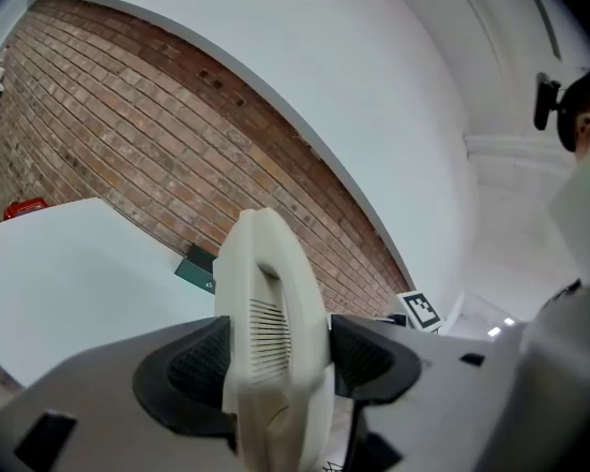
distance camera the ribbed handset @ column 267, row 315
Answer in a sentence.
From where the picture was taken, the ribbed handset @ column 267, row 315 is about 9.1 centimetres away.
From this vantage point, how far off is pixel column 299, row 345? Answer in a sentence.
Pixel column 299, row 345 is at a depth of 7.2 centimetres.
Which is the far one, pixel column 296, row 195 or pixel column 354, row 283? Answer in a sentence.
Between pixel column 354, row 283 and pixel column 296, row 195, the one that lies farther from the camera is pixel column 354, row 283.
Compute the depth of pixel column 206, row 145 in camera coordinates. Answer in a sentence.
The distance between the camera and pixel column 206, row 145 comes out to 50.2 centimetres.
